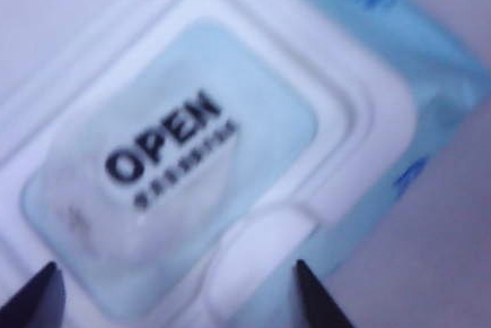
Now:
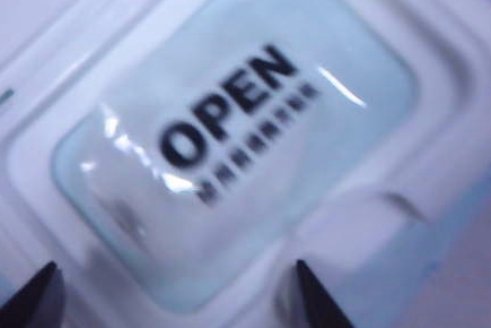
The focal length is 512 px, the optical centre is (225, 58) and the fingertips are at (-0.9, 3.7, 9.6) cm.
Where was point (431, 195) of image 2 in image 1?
[328, 206]
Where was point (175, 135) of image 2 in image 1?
[119, 159]
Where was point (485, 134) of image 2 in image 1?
[367, 157]
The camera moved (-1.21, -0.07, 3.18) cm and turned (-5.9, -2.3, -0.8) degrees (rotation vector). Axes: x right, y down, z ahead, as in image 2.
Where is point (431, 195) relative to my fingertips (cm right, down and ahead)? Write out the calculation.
In image 1: (328, 206)
Lens distortion: small
Without the rotation = (328, 206) rotated by (5.9, 2.3, 0.8) degrees = (345, 153)
Shift in x = 345 - 431 = -86 px
Pixels from centre = 345 - 225 = 120 px
Depth = (focal length · move right - pixels from centre · move ahead) / shift = (512 · (-1.21) - 120 · 3.18) / (-86) = (-619.52 - 381.6) / (-86) = -1001.12 / (-86) = 11.6 cm
Right of the camera = (x - centre x) · depth / focal length = (431 - 225) · 11.6 / 512 = 4.7 cm
Down from the camera = (y - centre y) · depth / focal length = (195 - 58) · 11.6 / 512 = 3.1 cm
Offset = (right, down, depth) - fingertips = (4.7, 3.1, 11.6) - (-0.9, 3.7, 9.6) = (5.6, -0.6, 2.0) cm
Between the fingers? no
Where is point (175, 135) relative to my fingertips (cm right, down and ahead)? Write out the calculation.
In image 1: (119, 159)
Lens distortion: small
Without the rotation = (119, 159) rotated by (5.9, 2.3, 0.8) degrees = (141, 103)
Shift in x = 141 - 175 = -34 px
Pixels from centre = 141 - 225 = -84 px
Depth = (focal length · move right - pixels from centre · move ahead) / shift = (512 · (-1.21) - (-84) · 3.18) / (-34) = (-619.52 - (-267.12)) / (-34) = -352.4 / (-34) = 10.4 cm
Right of the camera = (x - centre x) · depth / focal length = (175 - 225) · 10.4 / 512 = -1.0 cm
Down from the camera = (y - centre y) · depth / focal length = (135 - 58) · 10.4 / 512 = 1.6 cm
Offset = (right, down, depth) - fingertips = (-1.0, 1.6, 10.4) - (-0.9, 3.7, 9.6) = (-0.1, -2.1, 0.8) cm
Between the fingers? no
